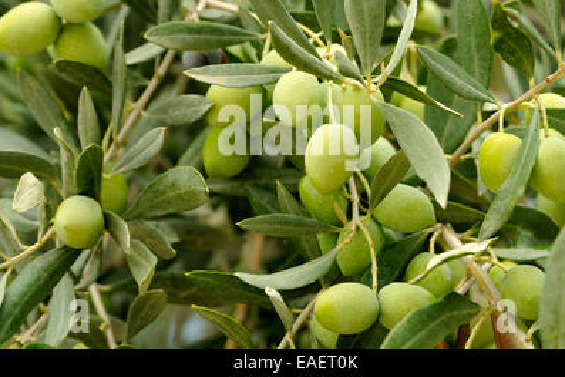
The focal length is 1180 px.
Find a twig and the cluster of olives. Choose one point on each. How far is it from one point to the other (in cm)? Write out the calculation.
Twig: pixel (103, 315), depth ≈ 44.1 cm
Cluster of olives: pixel (545, 167), depth ≈ 34.6 cm
Difference in the image plane ≈ 15.6 cm
Depth difference = 44.1 - 34.6 = 9.5 cm
Straight-line distance = √(difference in the image plane² + depth difference²) = √(15.6² + 9.5²) = 18.3 cm
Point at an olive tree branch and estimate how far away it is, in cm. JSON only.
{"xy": [513, 107], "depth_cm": 37.0}
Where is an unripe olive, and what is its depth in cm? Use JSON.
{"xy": [26, 29], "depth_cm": 42.3}
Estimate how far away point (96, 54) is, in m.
0.447
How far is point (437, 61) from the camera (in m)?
0.371
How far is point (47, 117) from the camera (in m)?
0.444
